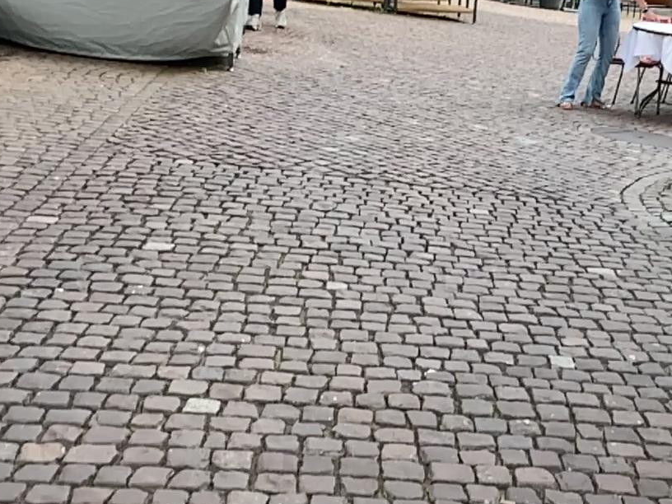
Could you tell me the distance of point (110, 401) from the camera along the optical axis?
352cm

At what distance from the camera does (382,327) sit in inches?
169

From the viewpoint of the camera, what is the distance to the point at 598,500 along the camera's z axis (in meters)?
3.08

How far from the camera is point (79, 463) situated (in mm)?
3134

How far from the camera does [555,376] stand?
394 centimetres

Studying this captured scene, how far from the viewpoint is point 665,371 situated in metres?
4.05

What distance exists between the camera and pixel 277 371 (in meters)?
3.82

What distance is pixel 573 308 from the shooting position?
184 inches
